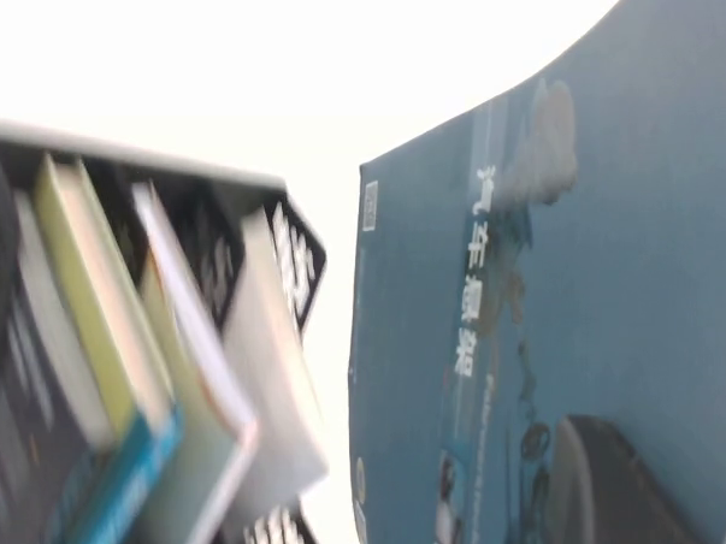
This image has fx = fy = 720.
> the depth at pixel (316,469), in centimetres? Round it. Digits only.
50
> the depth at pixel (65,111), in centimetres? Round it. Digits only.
44
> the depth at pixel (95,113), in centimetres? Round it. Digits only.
45
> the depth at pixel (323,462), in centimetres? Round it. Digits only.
49
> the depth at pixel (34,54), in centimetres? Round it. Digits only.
41
